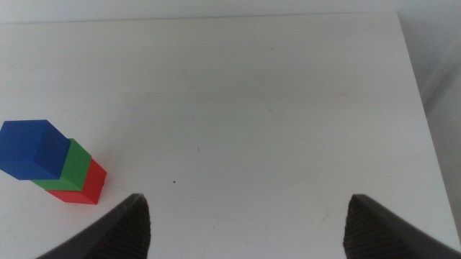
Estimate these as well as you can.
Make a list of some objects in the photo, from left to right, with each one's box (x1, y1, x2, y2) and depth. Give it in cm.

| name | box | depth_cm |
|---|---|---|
| blue cube | [0, 120, 70, 180] | 35.0 |
| green cube | [32, 139, 91, 191] | 41.0 |
| red cube | [46, 159, 107, 204] | 45.4 |

